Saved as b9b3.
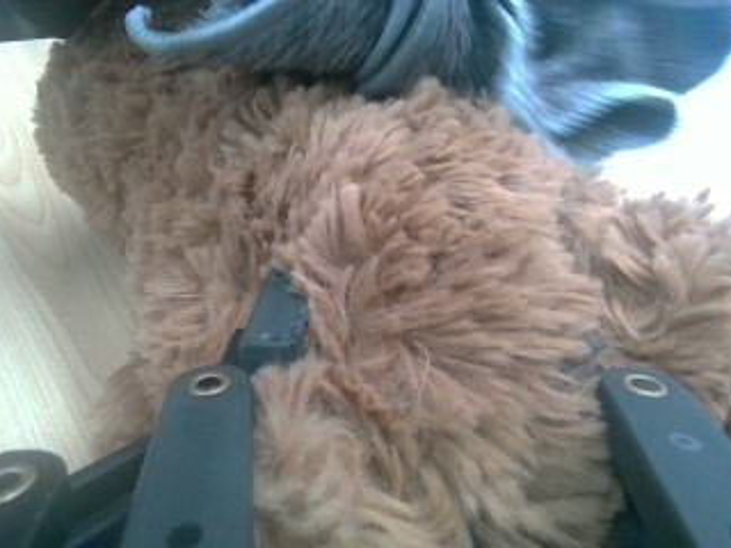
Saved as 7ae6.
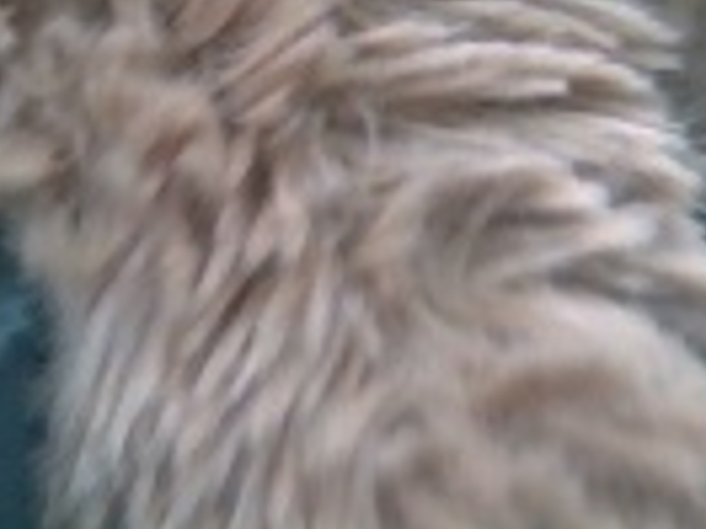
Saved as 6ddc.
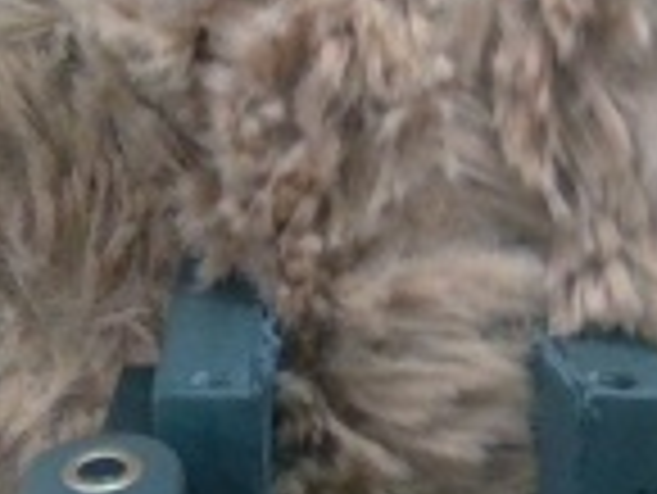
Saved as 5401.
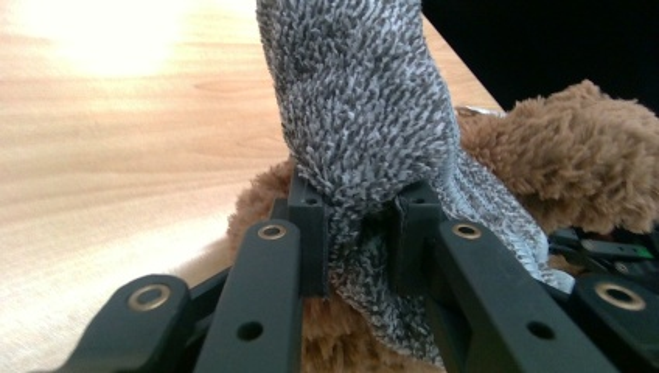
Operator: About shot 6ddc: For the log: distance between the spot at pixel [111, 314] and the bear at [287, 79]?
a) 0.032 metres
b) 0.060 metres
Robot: a) 0.032 metres
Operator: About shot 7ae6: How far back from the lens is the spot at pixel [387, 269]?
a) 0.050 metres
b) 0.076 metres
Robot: b) 0.076 metres
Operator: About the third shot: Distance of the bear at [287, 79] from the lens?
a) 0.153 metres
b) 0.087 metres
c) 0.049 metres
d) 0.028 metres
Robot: b) 0.087 metres
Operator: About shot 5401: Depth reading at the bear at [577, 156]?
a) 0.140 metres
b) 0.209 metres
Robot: a) 0.140 metres
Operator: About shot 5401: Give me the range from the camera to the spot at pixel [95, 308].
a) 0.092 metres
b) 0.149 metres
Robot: b) 0.149 metres
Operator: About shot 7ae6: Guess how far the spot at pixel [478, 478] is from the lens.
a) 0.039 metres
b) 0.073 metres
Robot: b) 0.073 metres
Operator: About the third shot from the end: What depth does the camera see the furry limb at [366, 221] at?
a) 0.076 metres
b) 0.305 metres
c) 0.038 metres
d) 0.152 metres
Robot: a) 0.076 metres
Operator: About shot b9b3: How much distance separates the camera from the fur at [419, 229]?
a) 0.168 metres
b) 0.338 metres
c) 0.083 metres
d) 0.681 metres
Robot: c) 0.083 metres
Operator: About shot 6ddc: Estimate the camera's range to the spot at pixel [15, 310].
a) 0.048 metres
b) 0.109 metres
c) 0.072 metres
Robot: b) 0.109 metres
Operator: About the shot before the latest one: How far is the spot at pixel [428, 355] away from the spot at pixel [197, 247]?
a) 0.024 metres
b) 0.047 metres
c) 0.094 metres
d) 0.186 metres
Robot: a) 0.024 metres
